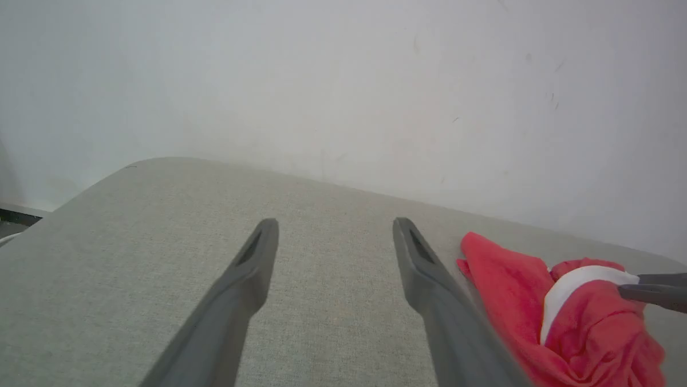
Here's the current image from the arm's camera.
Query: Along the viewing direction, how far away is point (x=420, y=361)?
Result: 212 millimeters from the camera.
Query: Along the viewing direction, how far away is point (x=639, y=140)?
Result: 543 millimeters from the camera.
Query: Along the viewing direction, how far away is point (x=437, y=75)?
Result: 498 millimeters from the camera.
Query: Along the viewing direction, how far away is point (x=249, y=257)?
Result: 88 millimeters from the camera.
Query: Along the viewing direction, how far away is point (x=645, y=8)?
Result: 424 millimeters from the camera.
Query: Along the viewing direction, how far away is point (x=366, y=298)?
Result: 252 millimeters from the camera.
